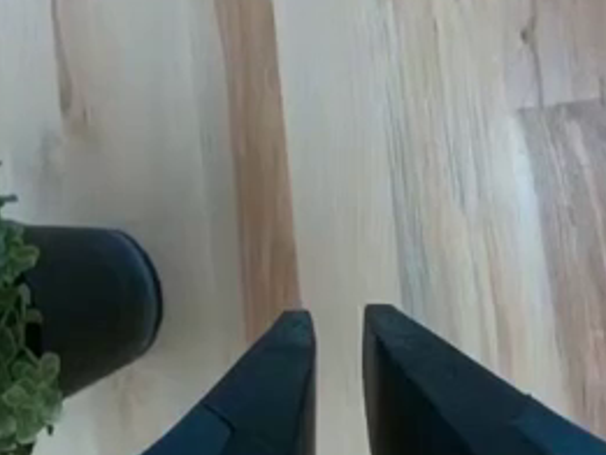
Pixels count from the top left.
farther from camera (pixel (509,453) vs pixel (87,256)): pixel (87,256)
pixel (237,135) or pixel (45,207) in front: pixel (237,135)
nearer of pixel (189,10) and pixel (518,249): pixel (518,249)
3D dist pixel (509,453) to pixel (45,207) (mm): 351
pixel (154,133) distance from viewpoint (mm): 335
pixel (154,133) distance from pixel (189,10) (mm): 57
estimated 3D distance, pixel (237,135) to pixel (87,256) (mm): 82
